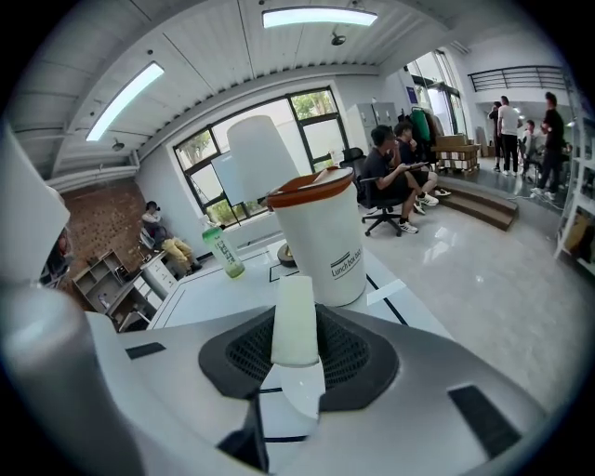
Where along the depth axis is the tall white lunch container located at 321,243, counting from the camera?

17.5 cm

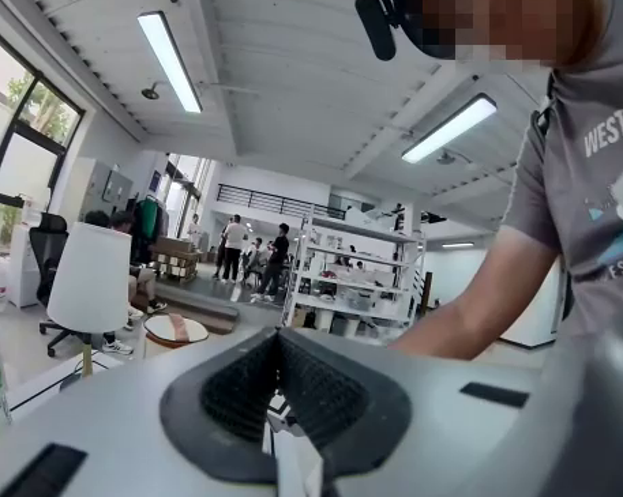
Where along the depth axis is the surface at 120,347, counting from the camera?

127.0 cm

